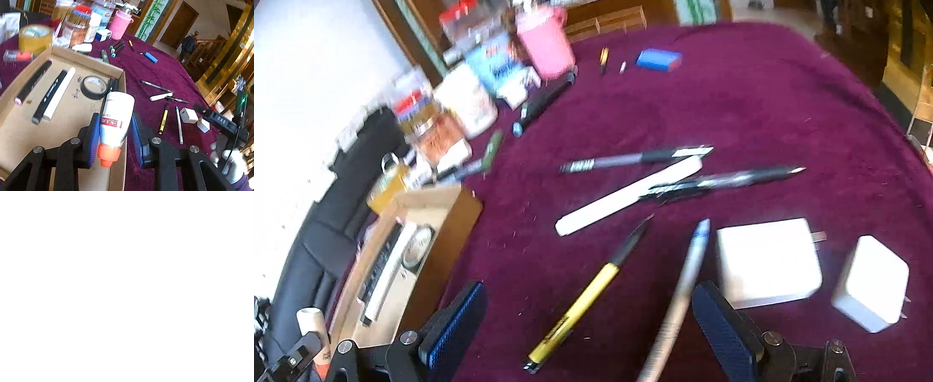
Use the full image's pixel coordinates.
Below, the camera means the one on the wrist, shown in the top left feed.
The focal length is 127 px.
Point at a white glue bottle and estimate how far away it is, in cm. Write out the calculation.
Location: (116, 115)
Endpoints: (99, 125), (127, 133)
Span in the image = sqrt((127 - 99)**2 + (133 - 125)**2) = 29 px
Actual span ~ 2.5 cm
Depth = focal length * actual span / span in the image = 127 * 2.5 / 29 = 10.9 cm
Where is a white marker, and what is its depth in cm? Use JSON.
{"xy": [60, 93], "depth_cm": 22.4}
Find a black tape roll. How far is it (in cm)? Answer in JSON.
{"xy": [94, 87], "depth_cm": 29.2}
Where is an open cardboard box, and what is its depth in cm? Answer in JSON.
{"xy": [13, 129], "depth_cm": 14.5}
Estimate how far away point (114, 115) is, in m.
0.11
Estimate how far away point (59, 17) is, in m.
0.36
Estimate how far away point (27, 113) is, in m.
0.18
